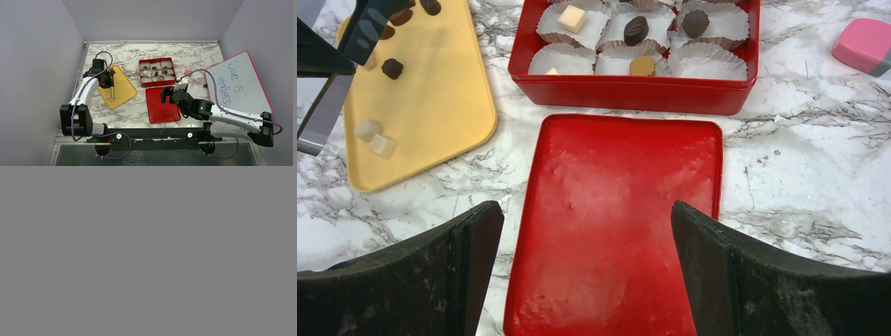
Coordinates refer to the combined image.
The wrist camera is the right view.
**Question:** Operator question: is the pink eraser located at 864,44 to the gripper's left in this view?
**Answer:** no

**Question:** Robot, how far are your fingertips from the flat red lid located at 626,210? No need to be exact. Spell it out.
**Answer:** eighteen centimetres

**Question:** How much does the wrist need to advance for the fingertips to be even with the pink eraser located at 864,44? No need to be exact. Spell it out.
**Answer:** twenty centimetres

